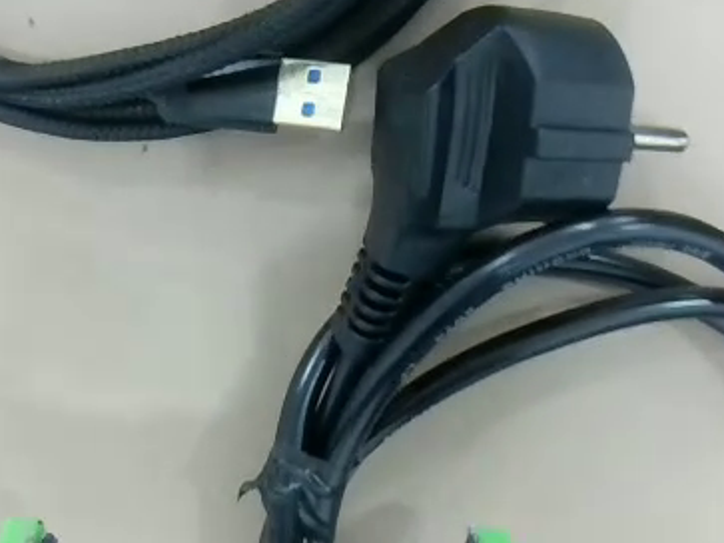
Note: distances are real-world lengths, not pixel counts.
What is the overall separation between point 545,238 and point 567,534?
0.271 feet

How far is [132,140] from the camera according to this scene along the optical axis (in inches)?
5.40

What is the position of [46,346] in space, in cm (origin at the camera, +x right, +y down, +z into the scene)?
(-7.2, 1.6, 15.5)

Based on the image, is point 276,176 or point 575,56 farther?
point 276,176

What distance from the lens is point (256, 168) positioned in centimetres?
14.6

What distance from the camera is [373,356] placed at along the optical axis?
0.435ft

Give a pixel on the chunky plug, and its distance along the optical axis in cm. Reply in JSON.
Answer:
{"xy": [511, 94], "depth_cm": 10.9}

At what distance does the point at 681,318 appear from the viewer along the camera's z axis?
0.15 metres

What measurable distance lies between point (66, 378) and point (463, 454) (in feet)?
0.30

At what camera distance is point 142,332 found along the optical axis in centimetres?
15.4

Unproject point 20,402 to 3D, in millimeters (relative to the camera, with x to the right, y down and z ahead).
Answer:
(-82, 30, 159)

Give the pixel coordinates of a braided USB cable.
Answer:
(180, 66)

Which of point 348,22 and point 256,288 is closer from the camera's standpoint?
point 348,22

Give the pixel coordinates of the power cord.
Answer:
(350, 346)

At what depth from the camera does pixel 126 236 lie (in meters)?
0.15

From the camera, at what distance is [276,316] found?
152 millimetres

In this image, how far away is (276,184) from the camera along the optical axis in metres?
0.15

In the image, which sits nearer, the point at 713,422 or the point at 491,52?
the point at 491,52

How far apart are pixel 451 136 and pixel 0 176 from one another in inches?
3.92

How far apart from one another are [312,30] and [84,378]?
0.09 m
